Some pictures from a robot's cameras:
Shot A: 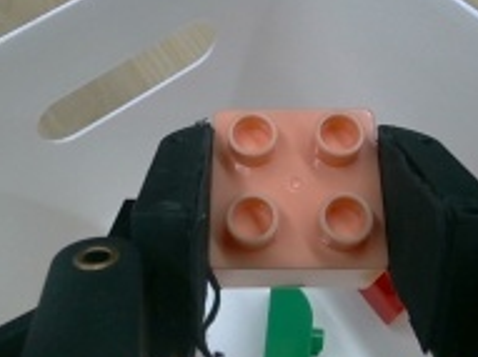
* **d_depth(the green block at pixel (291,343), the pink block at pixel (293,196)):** 148 millimeters.
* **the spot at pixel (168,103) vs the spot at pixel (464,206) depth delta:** 177 millimeters.
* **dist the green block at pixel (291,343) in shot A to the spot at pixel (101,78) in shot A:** 206 millimeters.
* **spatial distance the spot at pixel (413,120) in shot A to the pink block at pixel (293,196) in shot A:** 143 millimeters.
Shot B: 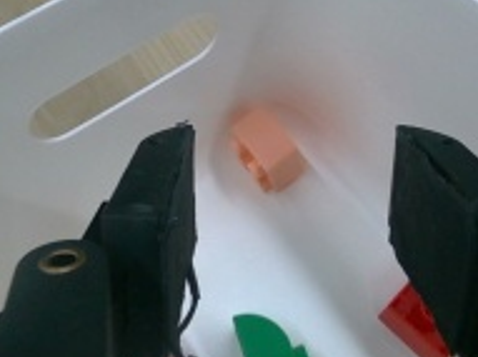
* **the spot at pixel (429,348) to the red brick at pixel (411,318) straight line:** 14 millimeters.
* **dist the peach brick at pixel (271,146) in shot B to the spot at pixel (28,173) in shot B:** 112 millimeters.
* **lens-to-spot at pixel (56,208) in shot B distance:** 243 millimeters.
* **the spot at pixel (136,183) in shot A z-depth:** 276 millimeters.
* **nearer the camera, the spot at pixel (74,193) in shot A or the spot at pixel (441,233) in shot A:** The spot at pixel (441,233) in shot A.
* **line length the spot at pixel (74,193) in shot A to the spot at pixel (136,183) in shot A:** 35 millimeters.
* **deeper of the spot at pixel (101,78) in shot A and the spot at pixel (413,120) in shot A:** The spot at pixel (101,78) in shot A.
